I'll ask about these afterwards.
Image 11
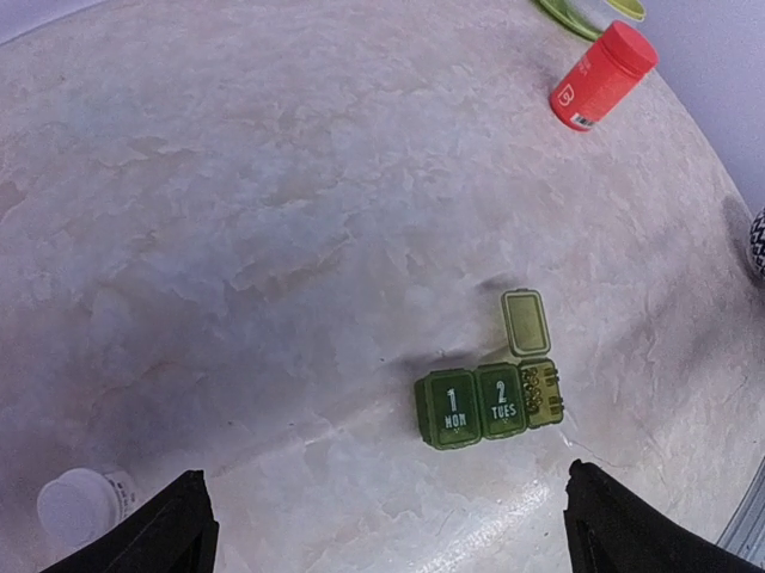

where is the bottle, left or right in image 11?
right
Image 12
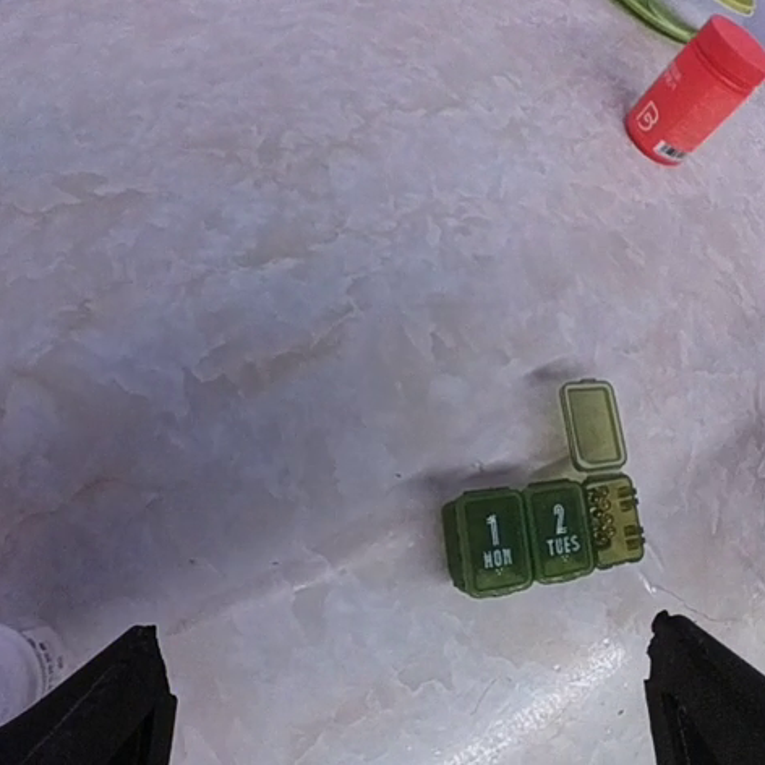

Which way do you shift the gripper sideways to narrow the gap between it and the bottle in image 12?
right
